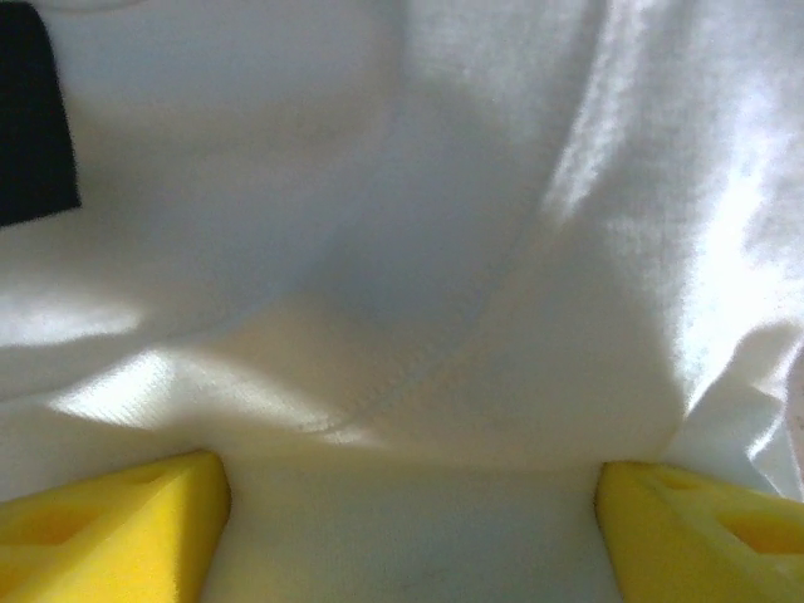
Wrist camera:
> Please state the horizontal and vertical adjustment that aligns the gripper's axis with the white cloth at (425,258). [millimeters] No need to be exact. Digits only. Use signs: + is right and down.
2, -44
